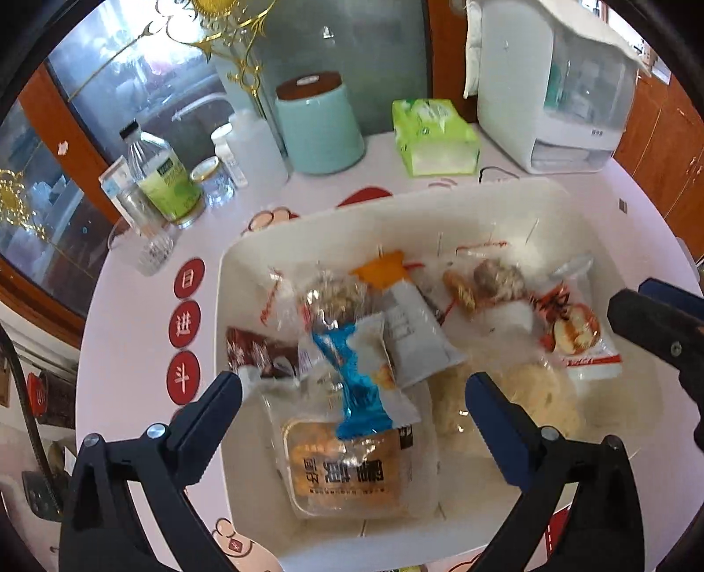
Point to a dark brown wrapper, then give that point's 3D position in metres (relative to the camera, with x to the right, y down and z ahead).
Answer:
(255, 352), at (-0.069, 0.040, 0.188)

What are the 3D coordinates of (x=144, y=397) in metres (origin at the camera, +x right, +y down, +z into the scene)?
(-0.256, 0.124, 0.248)

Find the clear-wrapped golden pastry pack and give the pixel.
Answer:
(348, 471)

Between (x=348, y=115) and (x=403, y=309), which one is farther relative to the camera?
(x=348, y=115)

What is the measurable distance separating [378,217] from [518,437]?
0.609 ft

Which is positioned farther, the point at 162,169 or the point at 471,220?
the point at 162,169

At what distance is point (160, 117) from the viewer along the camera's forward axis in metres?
0.284

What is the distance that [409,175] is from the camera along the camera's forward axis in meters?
0.337

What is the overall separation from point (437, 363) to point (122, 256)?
1.838ft

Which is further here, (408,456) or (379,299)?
(379,299)

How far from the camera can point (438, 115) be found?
284 millimetres

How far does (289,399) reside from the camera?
19.0 centimetres

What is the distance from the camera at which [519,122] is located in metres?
0.253

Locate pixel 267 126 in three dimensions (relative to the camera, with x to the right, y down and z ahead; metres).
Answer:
(-0.110, -0.228, 0.296)

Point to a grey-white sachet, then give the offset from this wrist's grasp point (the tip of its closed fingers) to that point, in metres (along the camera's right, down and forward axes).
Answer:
(414,339), offset (0.045, -0.006, 0.053)

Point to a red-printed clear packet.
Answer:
(577, 335)

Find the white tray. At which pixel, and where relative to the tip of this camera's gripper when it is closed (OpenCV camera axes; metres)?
(229, 273), offset (-0.097, -0.055, 0.071)

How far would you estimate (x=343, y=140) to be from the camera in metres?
0.321

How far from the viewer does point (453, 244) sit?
25.5cm

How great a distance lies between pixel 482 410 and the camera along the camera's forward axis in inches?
3.54

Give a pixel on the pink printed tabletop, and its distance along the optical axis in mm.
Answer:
(132,317), 310 mm

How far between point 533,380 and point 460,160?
28.6cm

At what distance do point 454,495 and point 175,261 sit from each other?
443 mm
